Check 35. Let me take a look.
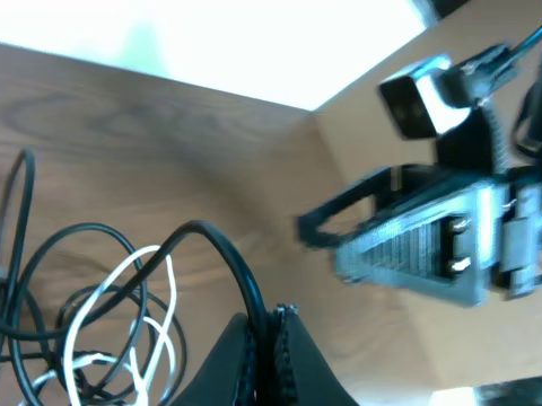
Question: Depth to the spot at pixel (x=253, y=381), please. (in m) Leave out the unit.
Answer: 0.073

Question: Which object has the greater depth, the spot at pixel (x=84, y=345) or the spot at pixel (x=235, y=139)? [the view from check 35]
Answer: spot at pixel (x=235, y=139)

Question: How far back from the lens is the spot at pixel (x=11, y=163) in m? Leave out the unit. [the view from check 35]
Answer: 0.371

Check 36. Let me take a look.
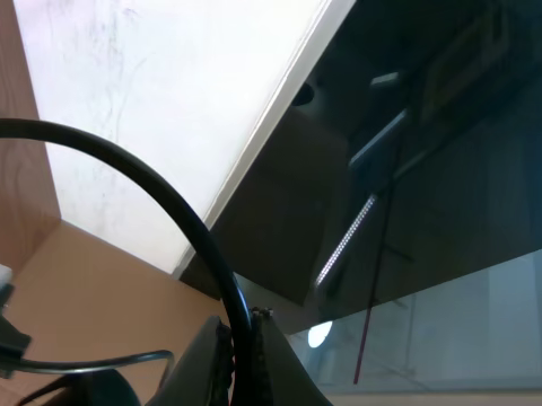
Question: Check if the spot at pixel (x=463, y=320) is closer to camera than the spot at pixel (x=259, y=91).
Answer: No.

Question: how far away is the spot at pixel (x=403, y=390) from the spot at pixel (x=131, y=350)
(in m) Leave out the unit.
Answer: 0.976

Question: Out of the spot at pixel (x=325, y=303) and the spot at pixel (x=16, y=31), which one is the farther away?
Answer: spot at pixel (x=325, y=303)

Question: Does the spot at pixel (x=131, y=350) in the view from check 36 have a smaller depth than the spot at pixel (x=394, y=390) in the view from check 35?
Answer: No.

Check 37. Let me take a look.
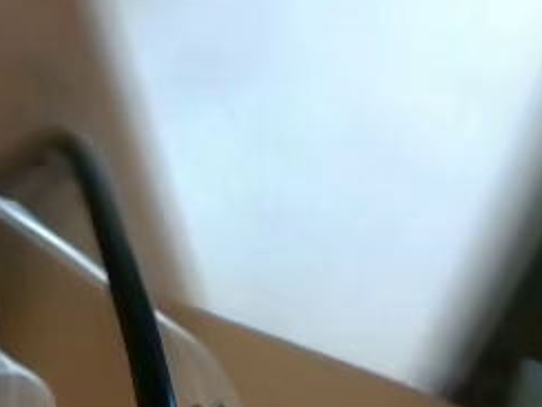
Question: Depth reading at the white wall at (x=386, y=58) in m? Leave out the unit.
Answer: 0.530

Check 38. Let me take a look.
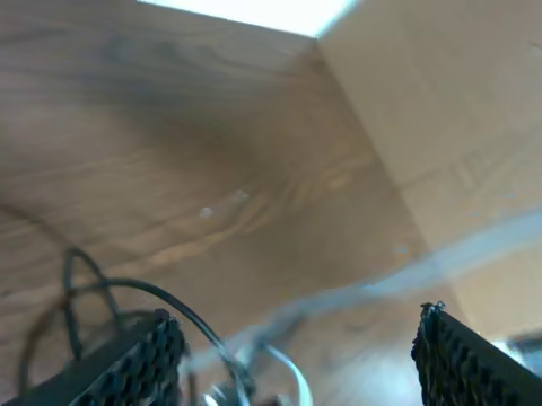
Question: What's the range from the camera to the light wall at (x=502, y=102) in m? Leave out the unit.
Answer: 0.658

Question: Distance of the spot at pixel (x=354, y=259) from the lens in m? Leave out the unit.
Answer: 0.613

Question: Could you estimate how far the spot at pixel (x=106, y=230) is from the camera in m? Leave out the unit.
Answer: 0.356

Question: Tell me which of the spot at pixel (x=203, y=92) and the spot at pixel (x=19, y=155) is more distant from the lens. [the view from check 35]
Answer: spot at pixel (x=203, y=92)

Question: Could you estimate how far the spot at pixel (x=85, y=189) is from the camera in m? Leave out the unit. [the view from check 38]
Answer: 0.360

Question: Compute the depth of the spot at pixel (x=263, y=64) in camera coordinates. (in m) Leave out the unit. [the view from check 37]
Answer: 0.581

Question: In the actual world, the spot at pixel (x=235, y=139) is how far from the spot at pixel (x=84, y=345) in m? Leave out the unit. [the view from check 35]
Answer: 0.452

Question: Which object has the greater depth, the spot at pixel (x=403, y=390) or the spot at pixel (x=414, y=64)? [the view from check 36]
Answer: spot at pixel (x=403, y=390)

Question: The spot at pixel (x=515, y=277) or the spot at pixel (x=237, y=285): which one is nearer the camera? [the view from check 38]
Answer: spot at pixel (x=237, y=285)

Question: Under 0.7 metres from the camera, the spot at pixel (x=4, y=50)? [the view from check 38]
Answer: Yes.

